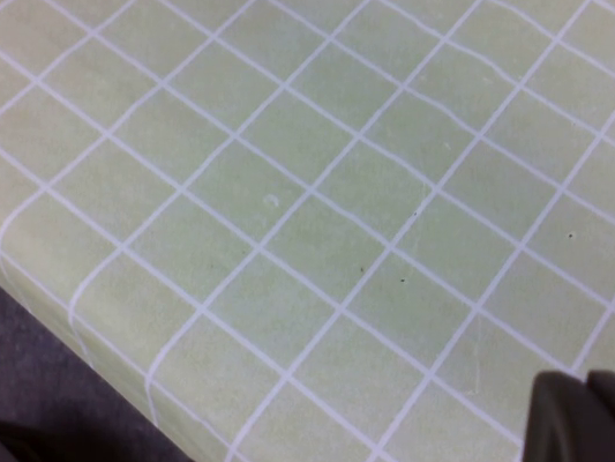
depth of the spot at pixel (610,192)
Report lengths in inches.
The spot at pixel (610,192) sits about 13.8 in away.
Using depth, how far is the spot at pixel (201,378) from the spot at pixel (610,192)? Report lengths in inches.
Around 8.6 in, point to point.
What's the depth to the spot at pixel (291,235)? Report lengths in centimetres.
It's roughly 33.0 cm from the lens.
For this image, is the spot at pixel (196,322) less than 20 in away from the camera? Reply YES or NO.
YES
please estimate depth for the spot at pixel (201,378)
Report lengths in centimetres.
29.9 cm from the camera.
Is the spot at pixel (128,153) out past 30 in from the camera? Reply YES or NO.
NO
